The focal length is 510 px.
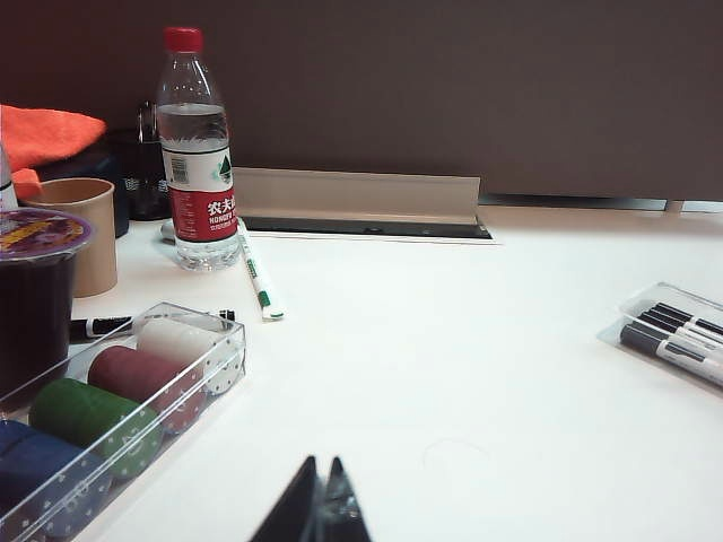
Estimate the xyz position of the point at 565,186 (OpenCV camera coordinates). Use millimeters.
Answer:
(285, -125, 754)

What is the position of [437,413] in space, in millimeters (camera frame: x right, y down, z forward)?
(46, 97, 351)

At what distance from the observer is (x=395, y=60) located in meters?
0.659

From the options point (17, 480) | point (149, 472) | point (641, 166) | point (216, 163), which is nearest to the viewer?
point (17, 480)

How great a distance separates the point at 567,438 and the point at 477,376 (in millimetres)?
78

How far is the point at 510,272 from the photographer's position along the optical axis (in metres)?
0.562

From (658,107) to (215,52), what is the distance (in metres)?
0.592

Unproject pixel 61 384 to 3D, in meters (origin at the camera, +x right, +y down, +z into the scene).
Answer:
(-0.180, 0.065, 0.300)

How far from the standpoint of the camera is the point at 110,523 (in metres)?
0.265

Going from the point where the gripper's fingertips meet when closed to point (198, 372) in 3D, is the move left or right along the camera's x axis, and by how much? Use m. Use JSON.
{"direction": "left", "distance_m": 0.102}

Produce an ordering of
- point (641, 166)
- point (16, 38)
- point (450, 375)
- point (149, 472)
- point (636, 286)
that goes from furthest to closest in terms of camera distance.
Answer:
point (641, 166) > point (16, 38) > point (636, 286) > point (450, 375) > point (149, 472)

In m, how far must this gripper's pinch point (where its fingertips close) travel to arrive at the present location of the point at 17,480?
0.224

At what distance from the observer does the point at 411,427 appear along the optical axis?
339 mm

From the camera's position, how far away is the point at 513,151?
72.4 centimetres

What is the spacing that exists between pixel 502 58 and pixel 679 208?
0.370 m

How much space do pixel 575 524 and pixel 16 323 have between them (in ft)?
1.103

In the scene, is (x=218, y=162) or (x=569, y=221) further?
(x=569, y=221)

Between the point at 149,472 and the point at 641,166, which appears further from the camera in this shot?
the point at 641,166

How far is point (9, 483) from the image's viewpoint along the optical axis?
0.788ft

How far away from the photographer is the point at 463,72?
26.35 inches

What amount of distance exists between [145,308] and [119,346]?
0.123 m

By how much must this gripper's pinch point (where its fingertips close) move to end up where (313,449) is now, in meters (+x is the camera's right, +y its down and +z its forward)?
(-0.026, 0.072, 0.222)

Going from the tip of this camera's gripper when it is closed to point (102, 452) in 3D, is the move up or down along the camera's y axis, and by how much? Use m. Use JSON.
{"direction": "down", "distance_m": 0.055}

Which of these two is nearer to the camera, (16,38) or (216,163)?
(216,163)

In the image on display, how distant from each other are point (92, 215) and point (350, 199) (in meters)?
0.343

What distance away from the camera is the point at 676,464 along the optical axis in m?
0.321

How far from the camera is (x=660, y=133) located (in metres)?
0.720
